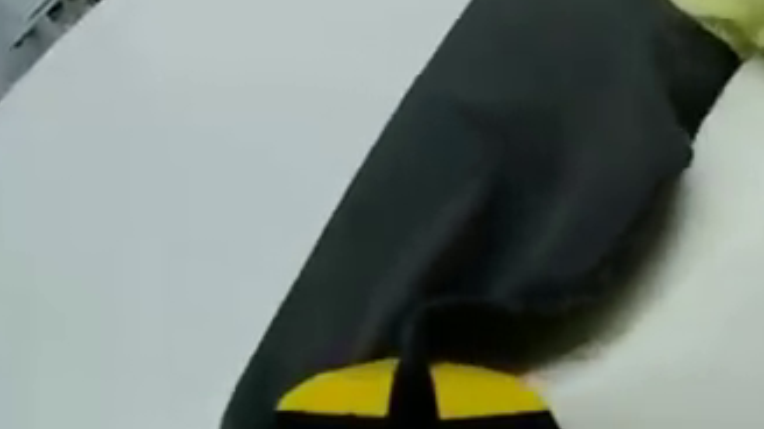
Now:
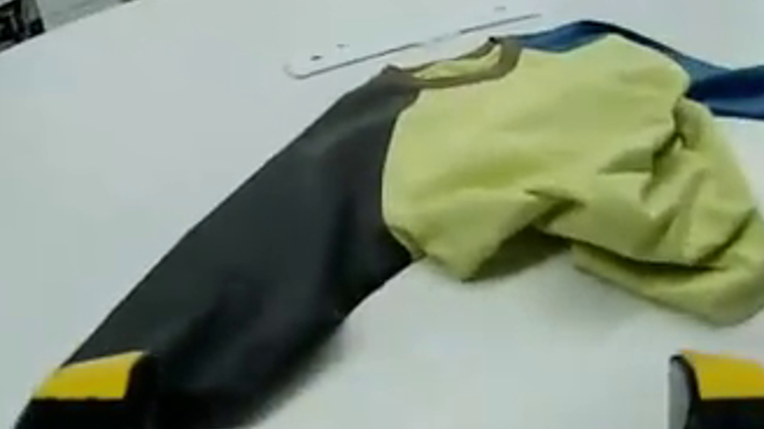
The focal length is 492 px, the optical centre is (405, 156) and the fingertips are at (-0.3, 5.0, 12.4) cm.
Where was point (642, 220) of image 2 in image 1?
out of view
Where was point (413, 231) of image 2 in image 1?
[736, 19]
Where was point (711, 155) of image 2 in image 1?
out of view
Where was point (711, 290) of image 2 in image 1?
out of view
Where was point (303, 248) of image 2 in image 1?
[597, 63]
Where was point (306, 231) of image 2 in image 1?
[596, 38]
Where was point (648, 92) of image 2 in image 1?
out of view
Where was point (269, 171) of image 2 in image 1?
out of view
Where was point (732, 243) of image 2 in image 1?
out of view
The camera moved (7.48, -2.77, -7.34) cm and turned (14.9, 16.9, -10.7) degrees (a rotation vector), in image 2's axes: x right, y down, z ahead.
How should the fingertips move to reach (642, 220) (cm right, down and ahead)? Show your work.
In image 1: out of view, so can't triangulate
Depth ≈ 21.0 cm
Right of the camera ≈ 11.1 cm
Down from the camera ≈ 3.0 cm
Offset = (right, down, depth) - fingertips = (11.1, 3.0, 21.0) - (-0.3, 5.0, 12.4) = (11.4, -2.0, 8.6) cm
If I closed now, would that point be between the fingertips? no
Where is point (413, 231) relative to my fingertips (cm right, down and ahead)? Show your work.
In image 1: (736, 19)
Lens distortion: too large to triangulate
Depth ≈ 26.3 cm
Right of the camera = (x - centre x) × depth / focal length = (413 - 405) × 26.3 / 492 = 0.4 cm
Down from the camera = (y - centre y) × depth / focal length = (231 - 156) × 26.3 / 492 = 4.0 cm
Offset = (right, down, depth) - fingertips = (0.4, 4.0, 26.3) - (-0.3, 5.0, 12.4) = (0.7, -1.0, 13.9) cm
If I closed now, would that point be between the fingertips? no
